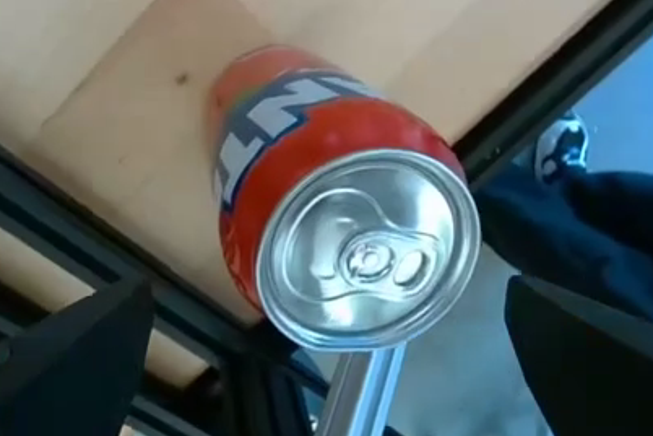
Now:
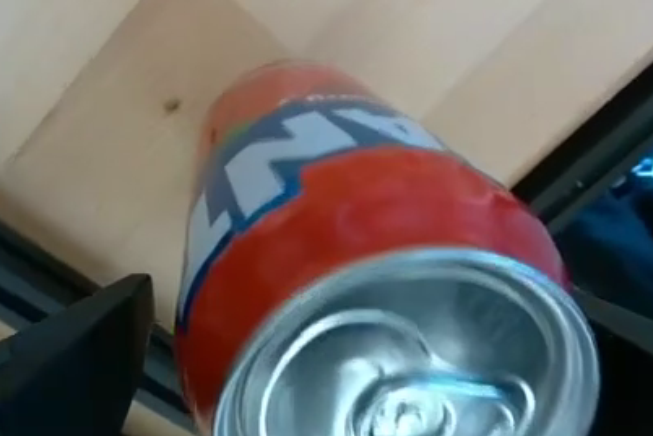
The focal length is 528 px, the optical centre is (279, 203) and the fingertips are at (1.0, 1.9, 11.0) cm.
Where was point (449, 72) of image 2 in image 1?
[400, 56]
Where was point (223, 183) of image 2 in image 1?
[248, 123]
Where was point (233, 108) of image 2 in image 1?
[244, 76]
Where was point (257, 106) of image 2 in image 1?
[265, 75]
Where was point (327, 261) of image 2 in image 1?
[324, 158]
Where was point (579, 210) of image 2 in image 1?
[501, 178]
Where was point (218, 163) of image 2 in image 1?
[240, 112]
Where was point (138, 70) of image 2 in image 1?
[156, 50]
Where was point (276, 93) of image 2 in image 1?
[278, 66]
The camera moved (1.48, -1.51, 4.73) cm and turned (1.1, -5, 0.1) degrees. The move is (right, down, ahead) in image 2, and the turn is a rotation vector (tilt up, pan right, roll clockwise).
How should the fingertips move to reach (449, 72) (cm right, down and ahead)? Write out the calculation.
Match in image 1: (400, 56)
Lens distortion: small
Corrected for the turn = (400, 56) rotated by (-1.1, 5, -0.1) degrees = (449, 63)
Shift in y = 63 - 72 = -9 px, too small to triangulate
Depth ≈ 18.1 cm
Right of the camera = (x - centre x) · depth / focal length = (449 - 279) · 18.1 / 528 = 5.8 cm
Down from the camera = (y - centre y) · depth / focal length = (72 - 203) · 18.1 / 528 = -4.5 cm
From the fingertips = (right, down, depth) - fingertips = (5.8, -4.5, 18.1) - (1.0, 1.9, 11.0) = (4.8, -6.4, 7.1) cm
Between the fingers? no
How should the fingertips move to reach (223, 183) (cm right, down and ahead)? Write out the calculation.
Match in image 1: (248, 123)
Lens distortion: small
Corrected for the turn = (248, 123) rotated by (-1.1, 5, -0.1) degrees = (294, 133)
Shift in x = 294 - 223 = 71 px
Pixels from centre = 294 - 279 = 15 px
Depth = (focal length · move right - pixels from centre · move ahead) / shift = (528 · 1.48 - 15 · 4.73) / 71 = (781.44 - 70.95) / 71 = 710.49 / 71 = 10.0 cm
Right of the camera = (x - centre x) · depth / focal length = (223 - 279) · 10.0 / 528 = -1.1 cm
Down from the camera = (y - centre y) · depth / focal length = (183 - 203) · 10.0 / 528 = -0.4 cm
From the fingertips = (right, down, depth) - fingertips = (-1.1, -0.4, 10.0) - (1.0, 1.9, 11.0) = (-2.1, -2.3, -1.0) cm
Between the fingers? no
